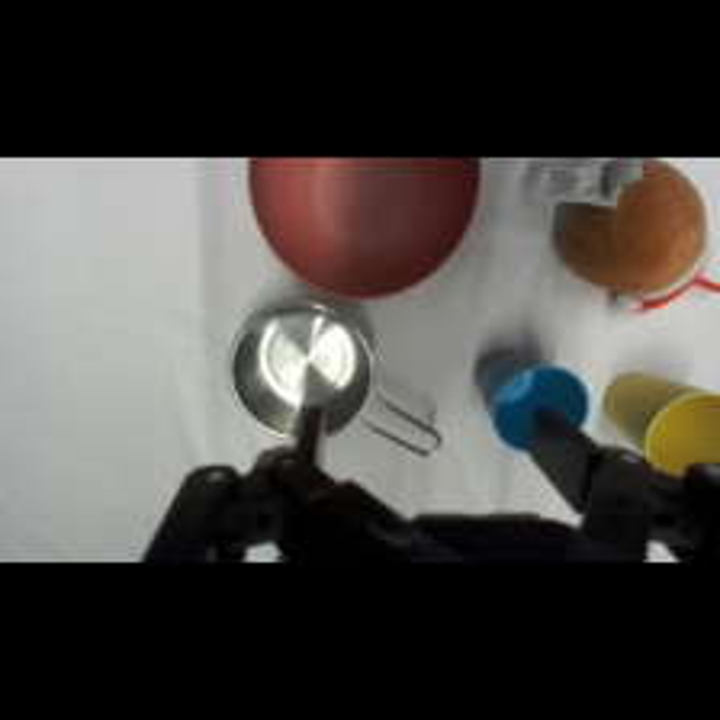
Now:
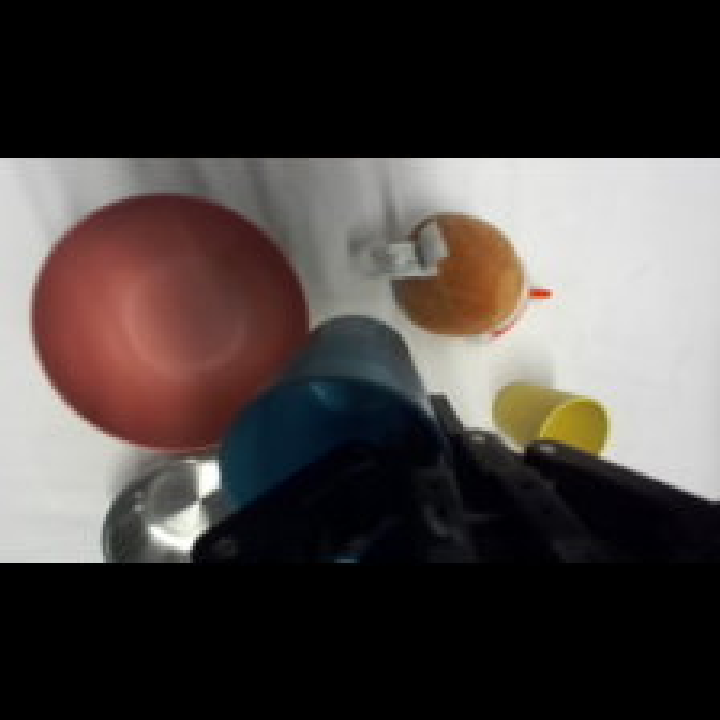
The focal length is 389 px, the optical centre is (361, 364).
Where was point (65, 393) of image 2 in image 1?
[256, 209]
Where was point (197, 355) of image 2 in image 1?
[357, 226]
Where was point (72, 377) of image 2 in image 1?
[265, 199]
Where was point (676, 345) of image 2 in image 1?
out of view
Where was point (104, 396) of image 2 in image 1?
[280, 226]
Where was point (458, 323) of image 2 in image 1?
[616, 265]
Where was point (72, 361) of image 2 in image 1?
[269, 187]
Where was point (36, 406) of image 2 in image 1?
[223, 224]
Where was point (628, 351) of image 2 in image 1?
out of view
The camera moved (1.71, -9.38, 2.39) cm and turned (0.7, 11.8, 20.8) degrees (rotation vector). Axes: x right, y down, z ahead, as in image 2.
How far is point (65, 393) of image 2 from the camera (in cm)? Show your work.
In image 1: (256, 209)
Lens distortion: small
Corrected for the turn = (256, 209) rotated by (-0.7, -11.8, -20.8) degrees = (112, 267)
Disparity in y = 267 - 393 = -126 px
Pixels from centre = 267 - 364 = -97 px
Depth = (focal length * move down - pixels from centre * move ahead) / disparity = (389 * (-9.38) - (-97) * 2.39) / (-126) = (-3648.82 - (-231.83)) / (-126) = -3416.99 / (-126) = 27.1 cm
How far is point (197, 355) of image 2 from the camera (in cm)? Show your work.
In image 1: (357, 226)
Lens distortion: small
Corrected for the turn = (357, 226) rotated by (-0.7, -11.8, -20.8) degrees = (227, 252)
Disparity in y = 252 - 355 = -103 px
Pixels from centre = 252 - 364 = -112 px
Depth = (focal length * move down - pixels from centre * move ahead) / disparity = (389 * (-9.38) - (-112) * 2.39) / (-103) = (-3648.82 - (-267.68)) / (-103) = -3381.14 / (-103) = 32.8 cm
